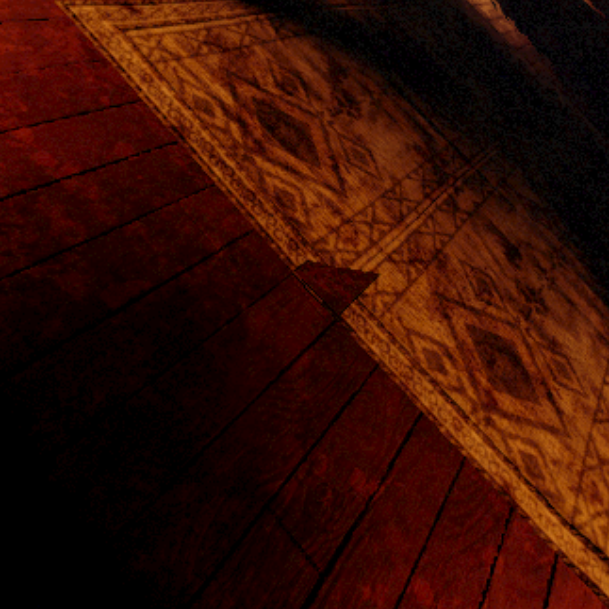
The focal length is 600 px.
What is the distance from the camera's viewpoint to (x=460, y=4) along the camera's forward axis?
20.7ft

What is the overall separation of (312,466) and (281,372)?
1.08 feet

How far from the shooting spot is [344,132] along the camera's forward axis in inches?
128

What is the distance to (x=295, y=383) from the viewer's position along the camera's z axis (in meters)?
2.14

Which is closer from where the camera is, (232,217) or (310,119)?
(232,217)

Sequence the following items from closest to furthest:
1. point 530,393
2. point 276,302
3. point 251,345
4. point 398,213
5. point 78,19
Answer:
1. point 251,345
2. point 276,302
3. point 78,19
4. point 530,393
5. point 398,213

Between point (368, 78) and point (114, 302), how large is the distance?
2625 millimetres

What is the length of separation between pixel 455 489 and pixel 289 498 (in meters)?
0.74

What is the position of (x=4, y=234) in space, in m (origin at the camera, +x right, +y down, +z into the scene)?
(-0.90, -0.22, 1.81)

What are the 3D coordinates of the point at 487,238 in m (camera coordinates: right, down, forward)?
(1.07, -0.40, 3.51)

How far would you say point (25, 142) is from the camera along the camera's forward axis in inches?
79.8

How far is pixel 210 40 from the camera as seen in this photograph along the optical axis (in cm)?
300

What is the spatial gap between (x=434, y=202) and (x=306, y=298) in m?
1.34

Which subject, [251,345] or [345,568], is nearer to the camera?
[345,568]

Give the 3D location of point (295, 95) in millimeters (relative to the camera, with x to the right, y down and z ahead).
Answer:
(-54, -1150, 3180)

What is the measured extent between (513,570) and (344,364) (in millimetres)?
930

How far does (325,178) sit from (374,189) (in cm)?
33

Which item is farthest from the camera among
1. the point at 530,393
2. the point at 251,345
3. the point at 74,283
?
the point at 530,393

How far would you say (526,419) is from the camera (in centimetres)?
276

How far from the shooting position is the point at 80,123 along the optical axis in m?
2.22

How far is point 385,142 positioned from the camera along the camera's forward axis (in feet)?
11.4

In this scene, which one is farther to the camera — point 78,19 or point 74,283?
point 78,19

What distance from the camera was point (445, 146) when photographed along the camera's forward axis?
3907mm
